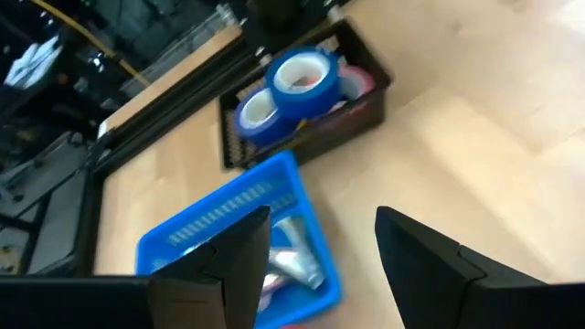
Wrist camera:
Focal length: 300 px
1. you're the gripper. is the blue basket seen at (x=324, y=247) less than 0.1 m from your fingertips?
yes
